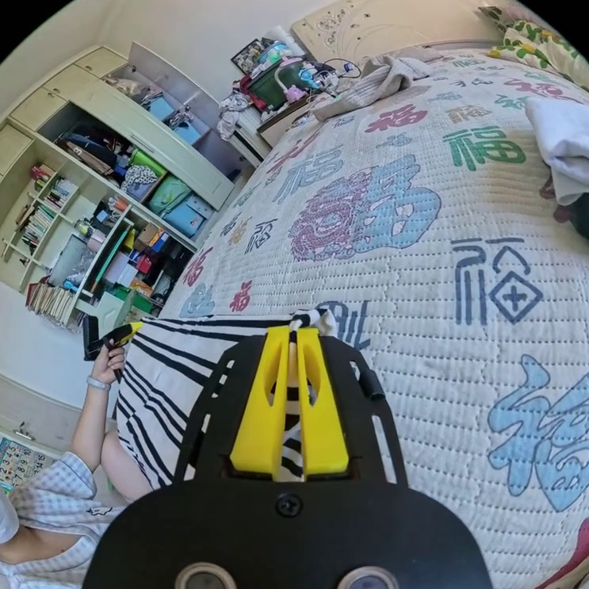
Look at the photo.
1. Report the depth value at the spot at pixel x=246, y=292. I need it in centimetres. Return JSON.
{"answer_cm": 29.8}
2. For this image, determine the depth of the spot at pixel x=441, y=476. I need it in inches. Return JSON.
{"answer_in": 3.1}
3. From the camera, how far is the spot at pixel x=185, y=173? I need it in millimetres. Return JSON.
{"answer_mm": 1859}
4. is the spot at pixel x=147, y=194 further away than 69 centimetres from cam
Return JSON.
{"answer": true}
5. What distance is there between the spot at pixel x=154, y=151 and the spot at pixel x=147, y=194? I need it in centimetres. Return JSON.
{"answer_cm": 40.9}
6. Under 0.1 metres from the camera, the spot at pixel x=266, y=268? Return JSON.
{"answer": false}
